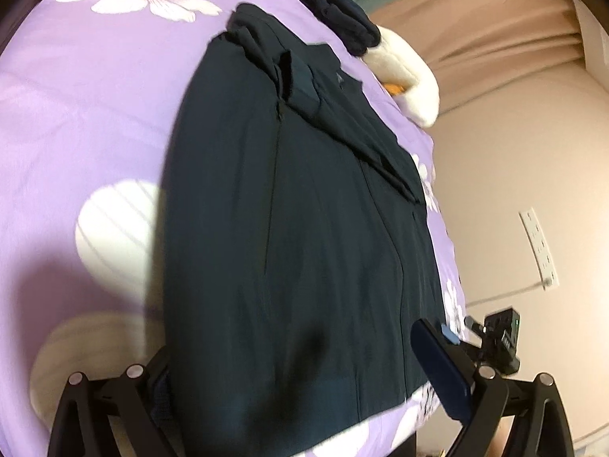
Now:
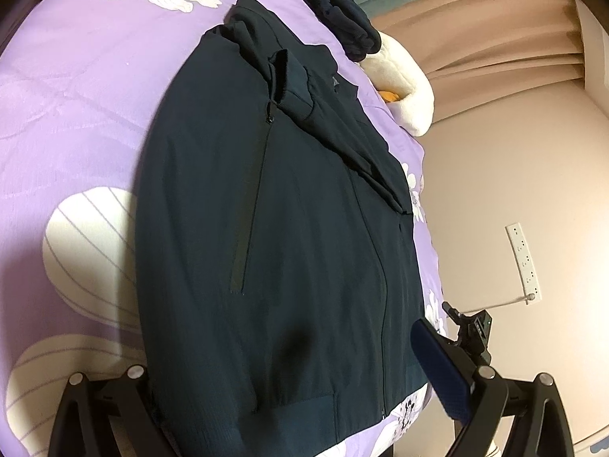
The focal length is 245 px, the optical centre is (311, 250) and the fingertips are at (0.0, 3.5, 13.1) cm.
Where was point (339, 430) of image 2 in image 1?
[361, 410]
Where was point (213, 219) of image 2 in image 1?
[235, 209]
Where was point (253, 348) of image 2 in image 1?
[275, 328]
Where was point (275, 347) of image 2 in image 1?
[297, 327]
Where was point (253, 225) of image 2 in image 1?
[272, 214]
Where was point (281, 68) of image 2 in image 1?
[286, 68]
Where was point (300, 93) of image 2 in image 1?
[307, 91]
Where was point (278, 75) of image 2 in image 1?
[284, 75]
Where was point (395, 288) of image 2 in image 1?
[412, 275]
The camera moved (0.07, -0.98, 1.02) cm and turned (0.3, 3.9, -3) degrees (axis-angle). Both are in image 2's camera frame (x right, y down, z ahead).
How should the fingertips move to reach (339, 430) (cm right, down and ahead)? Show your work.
Same point in image 1: (361, 410)
Lens distortion: too large to triangulate
Depth: about 14.9 cm
Right of the camera: about 2.1 cm
Down from the camera: about 13.8 cm
Offset = (right, down, depth) - fingertips = (2.1, 13.8, 14.9) - (0.0, 3.5, 13.1) = (2.1, 10.3, 1.8) cm
Between the fingers? no
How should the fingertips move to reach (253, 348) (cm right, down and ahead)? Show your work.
Same point in image 1: (275, 328)
Lens distortion: too large to triangulate
Depth: about 11.8 cm
Right of the camera: about -3.1 cm
Down from the camera: about 5.1 cm
Offset = (right, down, depth) - fingertips = (-3.1, 5.1, 11.8) - (0.0, 3.5, 13.1) = (-3.1, 1.6, -1.3) cm
Between the fingers? maybe
